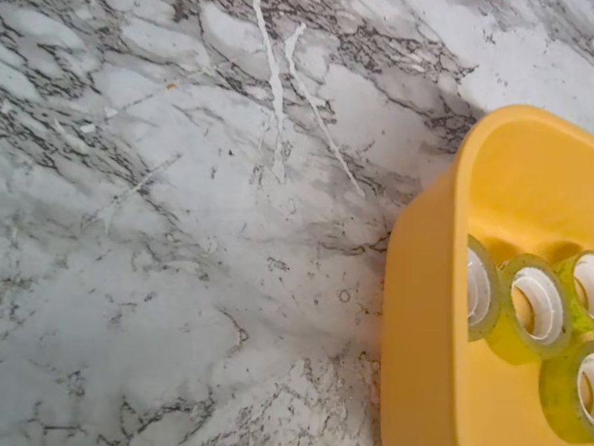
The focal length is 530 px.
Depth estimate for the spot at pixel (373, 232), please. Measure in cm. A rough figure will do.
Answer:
23 cm
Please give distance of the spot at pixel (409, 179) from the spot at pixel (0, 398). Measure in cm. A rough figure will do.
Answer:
18 cm
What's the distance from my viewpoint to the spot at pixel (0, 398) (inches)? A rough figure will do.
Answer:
6 in
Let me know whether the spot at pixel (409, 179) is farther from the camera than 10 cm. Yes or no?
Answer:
yes
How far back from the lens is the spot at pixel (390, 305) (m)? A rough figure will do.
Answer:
0.20 m
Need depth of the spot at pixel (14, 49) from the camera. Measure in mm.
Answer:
189 mm
